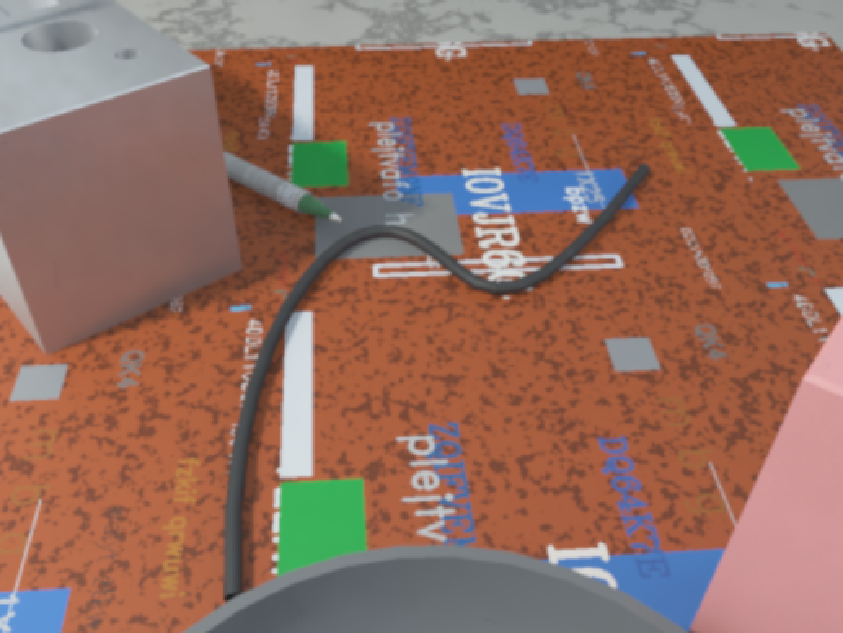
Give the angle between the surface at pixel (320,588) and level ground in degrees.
71
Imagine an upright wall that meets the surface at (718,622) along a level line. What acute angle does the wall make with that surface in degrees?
0
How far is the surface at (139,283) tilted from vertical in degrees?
0
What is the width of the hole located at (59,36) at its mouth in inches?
0.9
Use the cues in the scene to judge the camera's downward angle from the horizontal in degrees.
40
